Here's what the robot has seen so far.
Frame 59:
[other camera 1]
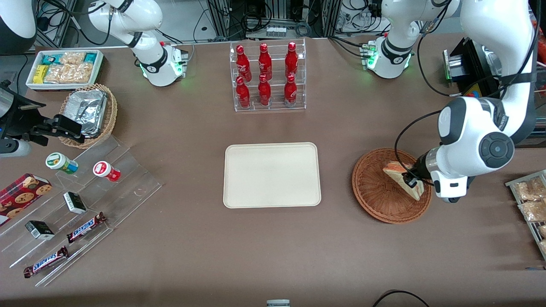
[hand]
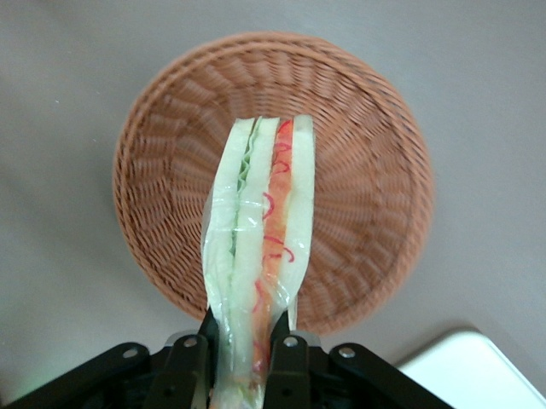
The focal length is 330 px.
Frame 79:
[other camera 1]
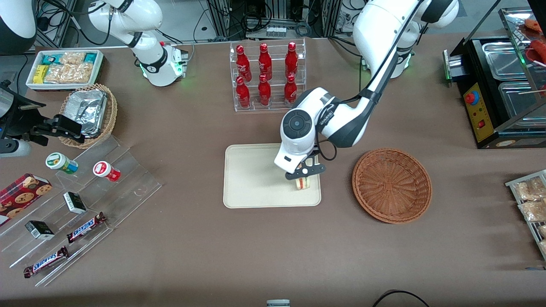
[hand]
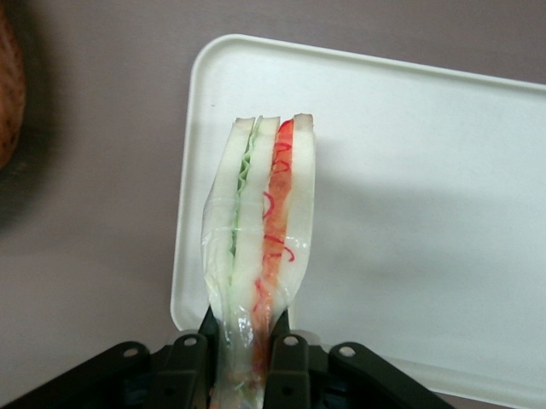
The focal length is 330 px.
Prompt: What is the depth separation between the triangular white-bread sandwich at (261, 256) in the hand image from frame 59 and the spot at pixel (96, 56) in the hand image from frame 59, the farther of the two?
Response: Estimated 19.4cm.

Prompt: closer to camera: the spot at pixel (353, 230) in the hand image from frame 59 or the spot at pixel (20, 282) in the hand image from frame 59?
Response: It looks like the spot at pixel (353, 230) in the hand image from frame 59 is nearer.

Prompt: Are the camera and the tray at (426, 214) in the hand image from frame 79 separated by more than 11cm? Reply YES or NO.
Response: YES.

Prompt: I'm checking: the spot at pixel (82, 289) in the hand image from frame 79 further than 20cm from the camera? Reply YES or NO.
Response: YES.

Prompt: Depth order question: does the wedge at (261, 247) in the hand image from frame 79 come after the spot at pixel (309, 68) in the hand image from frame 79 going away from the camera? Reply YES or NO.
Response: NO.

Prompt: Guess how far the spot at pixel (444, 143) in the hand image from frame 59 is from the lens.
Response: 32.1cm from the camera.

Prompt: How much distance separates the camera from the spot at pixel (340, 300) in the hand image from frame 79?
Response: 29.7cm.

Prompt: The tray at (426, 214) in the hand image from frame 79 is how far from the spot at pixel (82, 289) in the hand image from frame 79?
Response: That's roughly 32.5cm.

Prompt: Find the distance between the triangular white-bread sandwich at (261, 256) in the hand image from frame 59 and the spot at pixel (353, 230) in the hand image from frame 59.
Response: About 22.6cm apart.

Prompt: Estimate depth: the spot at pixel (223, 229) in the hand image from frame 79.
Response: 14.2cm.

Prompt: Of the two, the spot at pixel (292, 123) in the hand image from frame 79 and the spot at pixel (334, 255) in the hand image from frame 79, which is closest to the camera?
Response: The spot at pixel (292, 123) in the hand image from frame 79, it seems.

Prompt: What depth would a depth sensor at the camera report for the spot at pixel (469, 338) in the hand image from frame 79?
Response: Close to 29.4cm.

